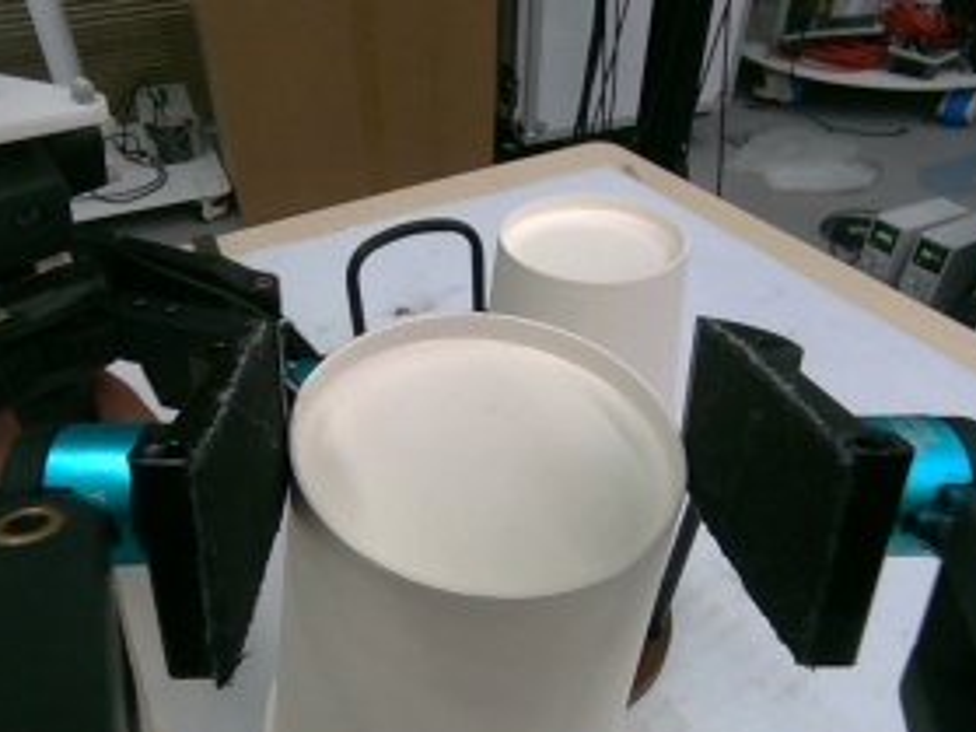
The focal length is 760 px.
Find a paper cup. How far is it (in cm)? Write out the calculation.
Position in the image: (589, 264)
Edge pixels: (503, 222), (681, 320)
Apparent size = sqrt((681 - 503)^2 + (320 - 222)^2) = 203 px
Physical size ≈ 6.0 cm
Depth = focal length * physical size / apparent size = 760 * 6.0 / 203 = 22.5 cm
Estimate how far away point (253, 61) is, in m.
1.77
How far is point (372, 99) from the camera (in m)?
1.91
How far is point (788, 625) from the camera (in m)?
0.09
